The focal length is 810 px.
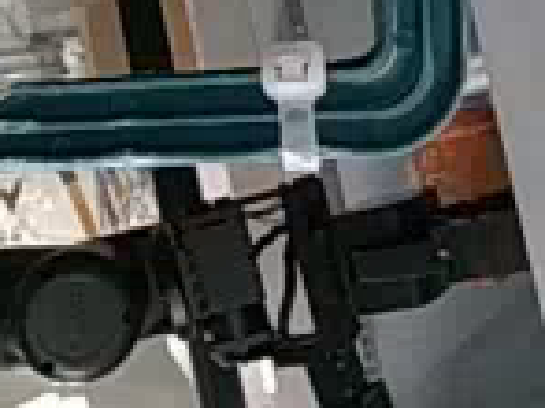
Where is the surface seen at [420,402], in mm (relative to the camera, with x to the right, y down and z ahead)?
(129, 175, 740)

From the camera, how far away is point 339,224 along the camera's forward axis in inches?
17.33

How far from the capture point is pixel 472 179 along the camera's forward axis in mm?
545

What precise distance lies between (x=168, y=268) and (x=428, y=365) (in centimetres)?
33.9

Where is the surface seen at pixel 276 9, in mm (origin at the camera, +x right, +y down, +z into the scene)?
(2, -184, 749)

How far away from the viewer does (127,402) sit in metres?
0.78

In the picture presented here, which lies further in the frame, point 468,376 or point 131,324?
point 468,376

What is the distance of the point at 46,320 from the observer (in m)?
0.46

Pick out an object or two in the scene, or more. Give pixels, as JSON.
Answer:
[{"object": "teal handle", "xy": [142, 120]}]

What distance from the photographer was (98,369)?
0.46 m

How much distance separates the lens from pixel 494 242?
1.254 ft

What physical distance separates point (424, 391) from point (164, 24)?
1.322 feet

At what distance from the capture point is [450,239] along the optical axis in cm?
39.4

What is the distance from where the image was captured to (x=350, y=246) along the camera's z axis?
1.413ft

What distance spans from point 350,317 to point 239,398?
304 millimetres

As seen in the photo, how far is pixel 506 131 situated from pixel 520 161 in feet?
0.03

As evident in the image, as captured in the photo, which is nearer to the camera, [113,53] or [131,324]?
[131,324]
